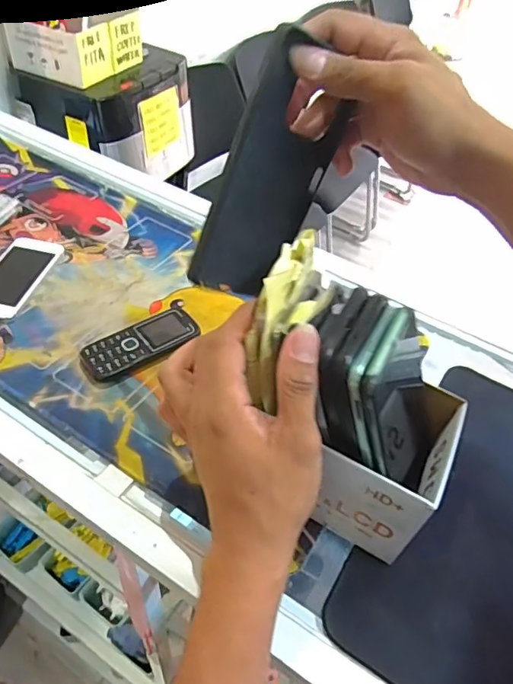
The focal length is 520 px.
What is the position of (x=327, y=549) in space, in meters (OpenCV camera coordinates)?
(0.053, 0.154, 0.388)

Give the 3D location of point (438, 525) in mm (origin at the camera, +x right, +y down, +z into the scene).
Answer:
(139, 141, 401)

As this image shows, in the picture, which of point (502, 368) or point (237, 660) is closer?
point (237, 660)

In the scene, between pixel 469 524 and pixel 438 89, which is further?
pixel 469 524

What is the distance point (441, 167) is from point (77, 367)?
34.9cm

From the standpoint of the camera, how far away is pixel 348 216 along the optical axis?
249.0 centimetres

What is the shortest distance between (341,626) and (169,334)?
29.1cm

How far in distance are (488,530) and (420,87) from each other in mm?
321

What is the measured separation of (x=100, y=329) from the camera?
0.52m

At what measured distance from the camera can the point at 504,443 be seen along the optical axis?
455 mm

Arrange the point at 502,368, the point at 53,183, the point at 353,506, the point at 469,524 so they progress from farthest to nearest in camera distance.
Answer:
1. the point at 53,183
2. the point at 502,368
3. the point at 469,524
4. the point at 353,506

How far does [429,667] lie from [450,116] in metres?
0.34

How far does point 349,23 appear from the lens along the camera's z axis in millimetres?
311

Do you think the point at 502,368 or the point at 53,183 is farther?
the point at 53,183

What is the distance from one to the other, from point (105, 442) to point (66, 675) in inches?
41.67

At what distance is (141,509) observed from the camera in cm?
40.0

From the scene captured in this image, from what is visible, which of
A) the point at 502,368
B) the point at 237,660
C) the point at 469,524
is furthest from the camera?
the point at 502,368

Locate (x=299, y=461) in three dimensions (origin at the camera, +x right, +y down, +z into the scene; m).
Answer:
(0.024, 0.068, 0.296)

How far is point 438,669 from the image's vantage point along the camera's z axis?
339 millimetres

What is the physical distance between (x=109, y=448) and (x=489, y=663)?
1.024 feet

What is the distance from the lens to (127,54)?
42.61 inches

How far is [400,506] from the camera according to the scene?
13.02 inches

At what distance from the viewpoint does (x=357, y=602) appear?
0.36m
